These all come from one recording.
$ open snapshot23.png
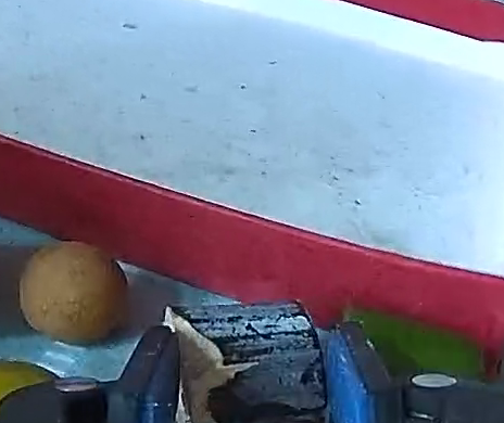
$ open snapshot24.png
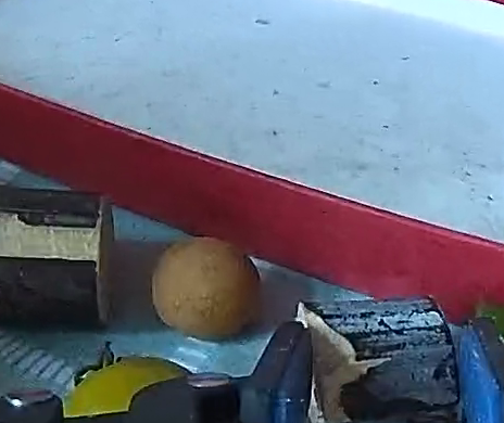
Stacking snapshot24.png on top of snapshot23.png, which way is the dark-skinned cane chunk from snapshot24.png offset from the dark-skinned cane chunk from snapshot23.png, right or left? right
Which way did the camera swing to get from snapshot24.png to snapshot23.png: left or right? right
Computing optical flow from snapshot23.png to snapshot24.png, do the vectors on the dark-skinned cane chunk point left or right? right
